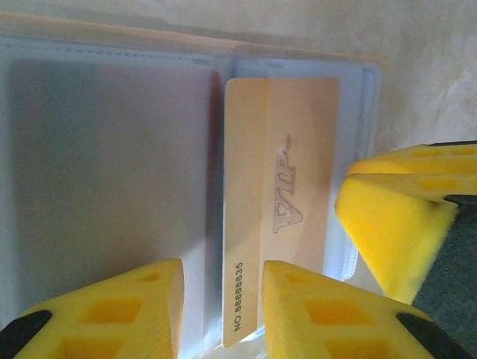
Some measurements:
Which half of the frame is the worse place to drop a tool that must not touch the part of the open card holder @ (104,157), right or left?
left
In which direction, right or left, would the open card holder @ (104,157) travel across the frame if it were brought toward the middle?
right
